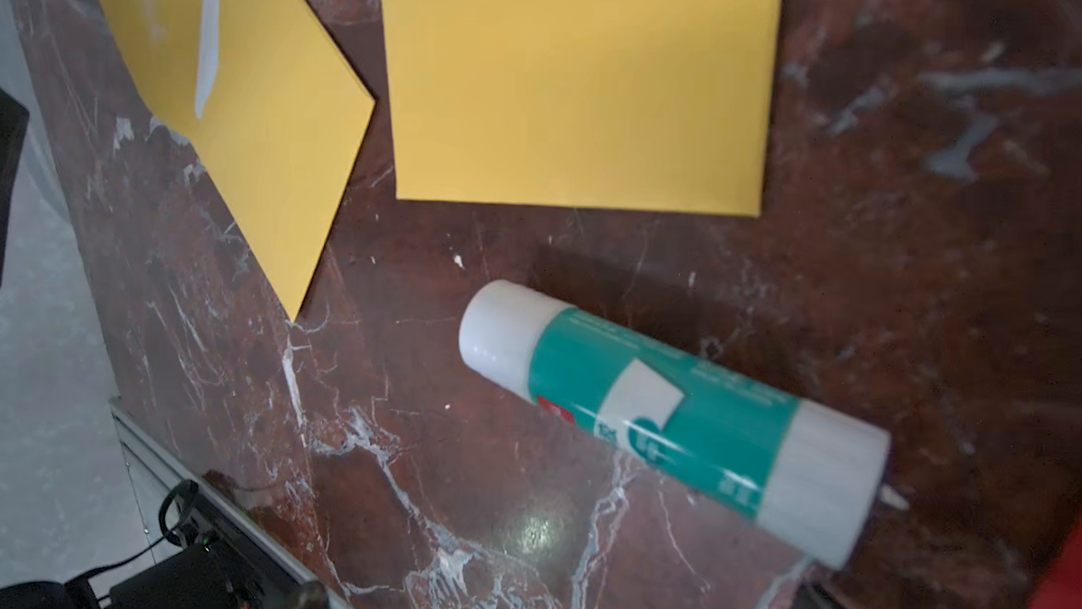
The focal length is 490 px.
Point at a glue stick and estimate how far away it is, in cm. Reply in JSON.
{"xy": [672, 420], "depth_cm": 8.9}
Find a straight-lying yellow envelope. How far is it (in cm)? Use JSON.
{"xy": [576, 38], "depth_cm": 10.7}
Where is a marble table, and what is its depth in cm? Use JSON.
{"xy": [478, 584], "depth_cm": 18.1}
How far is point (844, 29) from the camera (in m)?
0.08
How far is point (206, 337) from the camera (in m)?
0.30
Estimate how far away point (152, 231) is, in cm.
31.5
